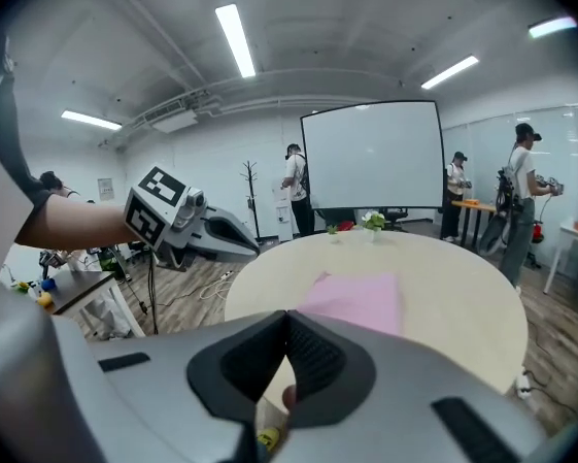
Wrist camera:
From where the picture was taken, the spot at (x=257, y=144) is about 10 feet away.
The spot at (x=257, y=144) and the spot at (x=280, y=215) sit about 5 feet from each other.
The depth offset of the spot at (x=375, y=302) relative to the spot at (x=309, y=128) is -3 feet.
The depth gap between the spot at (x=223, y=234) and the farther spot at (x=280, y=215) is 10 feet.
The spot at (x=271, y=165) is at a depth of 10 feet.
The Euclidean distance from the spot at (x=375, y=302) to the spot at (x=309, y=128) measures 5 feet.
